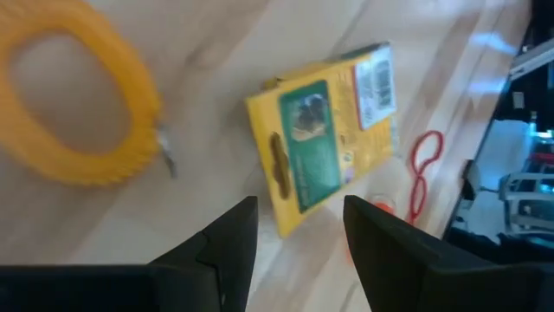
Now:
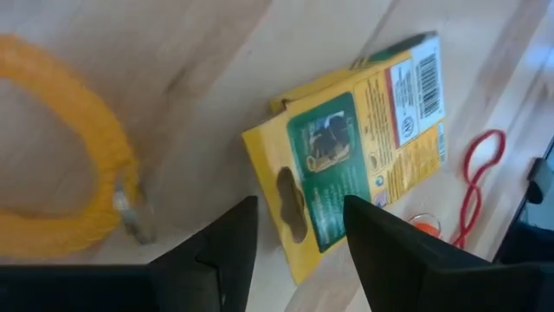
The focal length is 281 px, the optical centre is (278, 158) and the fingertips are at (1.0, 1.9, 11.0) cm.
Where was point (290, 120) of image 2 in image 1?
[280, 95]
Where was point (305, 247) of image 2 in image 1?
[288, 205]
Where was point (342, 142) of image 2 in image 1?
[319, 119]
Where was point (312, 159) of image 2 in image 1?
[296, 130]
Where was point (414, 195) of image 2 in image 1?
[374, 175]
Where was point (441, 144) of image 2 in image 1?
[393, 133]
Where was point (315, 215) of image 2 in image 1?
[298, 179]
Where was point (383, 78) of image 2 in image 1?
[350, 73]
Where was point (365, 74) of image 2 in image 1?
[337, 68]
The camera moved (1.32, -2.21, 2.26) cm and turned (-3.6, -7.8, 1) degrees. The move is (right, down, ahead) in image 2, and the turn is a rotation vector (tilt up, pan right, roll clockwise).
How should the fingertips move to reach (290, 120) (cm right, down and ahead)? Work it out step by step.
Match in image 1: (280, 95)
Lens distortion: small
Corrected for the turn = (280, 95) rotated by (3.6, 7.8, -1) degrees = (318, 75)
Parallax in y = 75 - 120 = -45 px
Pixels from centre = 75 - 158 = -83 px
Depth = (focal length * move down - pixels from centre * move ahead) / parallax = (281 * (-2.21) - (-83) * 2.26) / (-45) = (-621.01 - (-187.58)) / (-45) = -433.43 / (-45) = 9.6 cm
Right of the camera = (x - centre x) * depth / focal length = (290 - 278) * 9.6 / 281 = 0.4 cm
Down from the camera = (y - centre y) * depth / focal length = (120 - 158) * 9.6 / 281 = -1.3 cm
From the fingertips = (right, down, depth) - fingertips = (0.4, -1.3, 9.6) - (1.0, 1.9, 11.0) = (-0.6, -3.2, -1.4) cm
If I closed now, would that point be between the fingertips? no
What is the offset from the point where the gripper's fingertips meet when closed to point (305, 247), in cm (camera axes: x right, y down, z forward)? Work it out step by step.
Match in image 1: (288, 205)
Lens distortion: small
Corrected for the turn = (288, 205) rotated by (3.6, 7.8, -1) degrees = (327, 187)
Parallax in y = 187 - 247 = -60 px
Pixels from centre = 187 - 158 = 29 px
Depth = (focal length * move down - pixels from centre * move ahead) / parallax = (281 * (-2.21) - 29 * 2.26) / (-60) = (-621.01 - 65.54) / (-60) = -686.55 / (-60) = 11.4 cm
Right of the camera = (x - centre x) * depth / focal length = (305 - 278) * 11.4 / 281 = 1.1 cm
Down from the camera = (y - centre y) * depth / focal length = (247 - 158) * 11.4 / 281 = 3.6 cm
From the fingertips = (right, down, depth) - fingertips = (1.1, 3.6, 11.4) - (1.0, 1.9, 11.0) = (0.1, 1.7, 0.4) cm
If I closed now, would that point be between the fingertips? maybe
